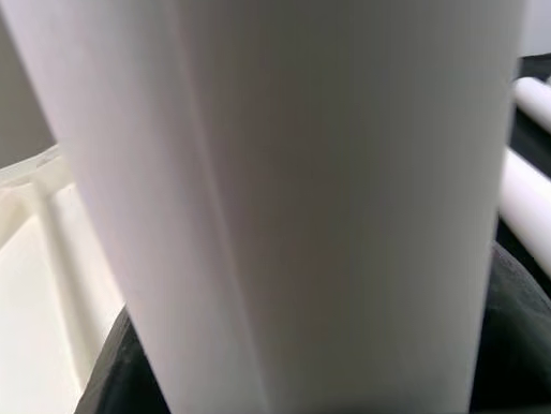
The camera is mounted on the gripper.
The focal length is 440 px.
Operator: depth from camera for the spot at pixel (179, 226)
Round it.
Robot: 5cm
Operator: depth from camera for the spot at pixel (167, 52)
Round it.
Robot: 4cm
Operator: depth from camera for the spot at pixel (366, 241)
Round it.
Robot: 5cm
